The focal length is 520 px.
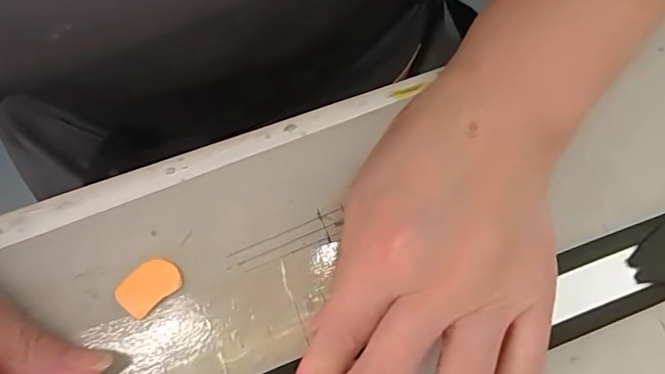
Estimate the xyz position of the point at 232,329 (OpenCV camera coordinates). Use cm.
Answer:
(-4.2, 6.0, 21.9)

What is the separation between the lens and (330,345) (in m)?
0.20

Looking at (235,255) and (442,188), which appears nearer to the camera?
(442,188)

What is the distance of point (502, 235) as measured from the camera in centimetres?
18.3

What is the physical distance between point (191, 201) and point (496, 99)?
136 millimetres

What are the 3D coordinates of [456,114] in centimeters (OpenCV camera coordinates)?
(4.5, -2.7, 19.0)

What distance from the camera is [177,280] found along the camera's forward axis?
0.724 feet

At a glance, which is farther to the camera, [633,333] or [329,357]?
[633,333]

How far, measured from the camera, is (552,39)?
0.646 feet

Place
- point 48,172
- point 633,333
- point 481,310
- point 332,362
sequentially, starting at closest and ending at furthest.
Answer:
point 481,310 → point 332,362 → point 633,333 → point 48,172

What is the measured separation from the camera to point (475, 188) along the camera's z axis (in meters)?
0.18

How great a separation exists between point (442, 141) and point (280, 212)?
83 mm

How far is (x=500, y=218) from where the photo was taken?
184 millimetres

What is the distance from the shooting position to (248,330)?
21.9cm

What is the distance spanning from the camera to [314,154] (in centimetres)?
24.0

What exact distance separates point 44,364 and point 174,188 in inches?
3.34

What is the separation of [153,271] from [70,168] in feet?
0.63

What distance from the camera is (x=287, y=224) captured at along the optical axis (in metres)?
0.23

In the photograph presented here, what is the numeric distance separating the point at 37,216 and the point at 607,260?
0.839ft

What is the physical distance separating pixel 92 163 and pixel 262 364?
216mm

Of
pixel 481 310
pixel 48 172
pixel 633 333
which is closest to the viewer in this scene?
pixel 481 310

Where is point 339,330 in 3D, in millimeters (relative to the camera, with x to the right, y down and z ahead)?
(3, 54, 196)
